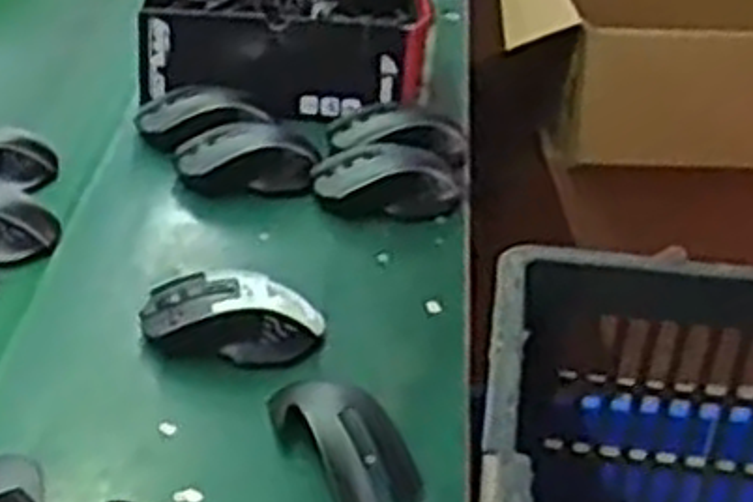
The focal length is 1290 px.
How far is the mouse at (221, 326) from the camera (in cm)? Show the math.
Endpoints: (141, 309), (327, 335)
True span ≈ 12.3 cm
Apparent span = √((327 - 141)² + (335 - 309)²) = 188 px
Distance from the camera = focal length × true span / apparent span = 1290 × 12.3 / 188 = 84.4 cm
